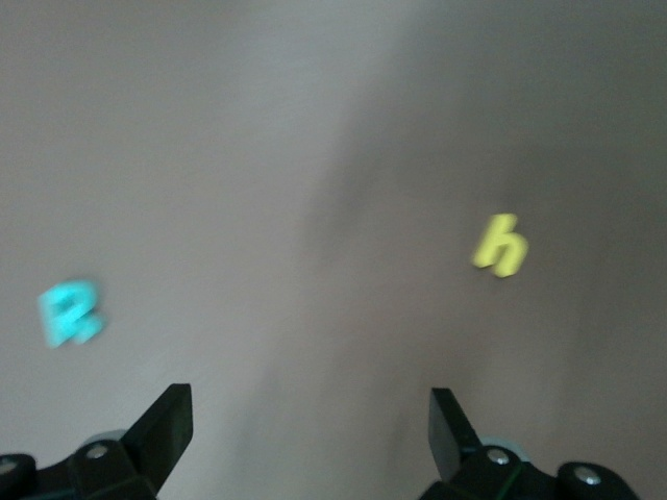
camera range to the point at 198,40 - 23.4 centimetres
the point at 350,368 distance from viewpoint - 25.1 centimetres
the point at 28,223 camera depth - 24.3 centimetres
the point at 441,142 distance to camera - 24.0 centimetres
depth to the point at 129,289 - 24.7 centimetres
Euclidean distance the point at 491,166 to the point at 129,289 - 23.2 centimetres
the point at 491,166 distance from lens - 24.1 centimetres
